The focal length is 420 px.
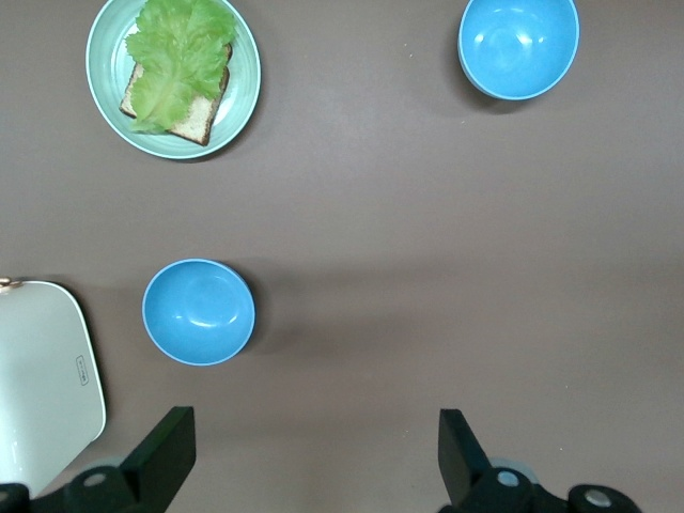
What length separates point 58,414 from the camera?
467 mm

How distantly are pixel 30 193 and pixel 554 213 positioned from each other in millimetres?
674

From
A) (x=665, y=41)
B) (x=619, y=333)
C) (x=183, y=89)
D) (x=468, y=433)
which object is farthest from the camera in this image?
(x=619, y=333)

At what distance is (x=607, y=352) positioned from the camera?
0.577 meters

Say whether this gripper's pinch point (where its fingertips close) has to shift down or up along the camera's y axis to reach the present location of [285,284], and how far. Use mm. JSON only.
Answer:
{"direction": "up", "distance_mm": 31}

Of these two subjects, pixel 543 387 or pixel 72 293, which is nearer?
pixel 72 293

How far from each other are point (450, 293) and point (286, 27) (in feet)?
1.285

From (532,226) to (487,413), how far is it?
0.271 metres

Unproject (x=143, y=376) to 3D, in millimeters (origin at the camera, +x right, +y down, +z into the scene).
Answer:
(-279, 160, 570)

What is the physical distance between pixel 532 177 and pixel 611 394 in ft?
1.102

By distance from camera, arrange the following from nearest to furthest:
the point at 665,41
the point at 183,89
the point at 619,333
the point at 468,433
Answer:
the point at 468,433, the point at 183,89, the point at 665,41, the point at 619,333

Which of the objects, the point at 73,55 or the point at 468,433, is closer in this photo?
the point at 468,433

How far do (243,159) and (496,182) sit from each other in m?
0.324

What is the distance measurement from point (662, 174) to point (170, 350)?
0.665m

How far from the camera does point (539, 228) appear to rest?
0.543 metres

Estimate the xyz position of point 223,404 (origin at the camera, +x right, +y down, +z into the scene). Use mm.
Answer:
(-171, 201, 580)

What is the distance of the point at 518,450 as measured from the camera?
0.602 m

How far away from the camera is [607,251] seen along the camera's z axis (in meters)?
0.550

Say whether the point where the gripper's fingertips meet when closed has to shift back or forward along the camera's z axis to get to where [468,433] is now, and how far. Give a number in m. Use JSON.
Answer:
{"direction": "back", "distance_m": 0.035}

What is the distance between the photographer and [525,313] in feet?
1.850

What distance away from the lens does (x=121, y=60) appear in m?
0.488

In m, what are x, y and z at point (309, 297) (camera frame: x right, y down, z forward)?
(-0.048, 0.049, 0.554)

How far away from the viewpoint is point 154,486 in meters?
0.119

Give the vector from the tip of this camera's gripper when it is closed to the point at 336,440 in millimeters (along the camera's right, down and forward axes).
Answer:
(-3, 196, 429)

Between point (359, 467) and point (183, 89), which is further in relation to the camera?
point (359, 467)

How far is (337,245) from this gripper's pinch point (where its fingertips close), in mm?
387

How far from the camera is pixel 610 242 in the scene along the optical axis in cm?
54.8
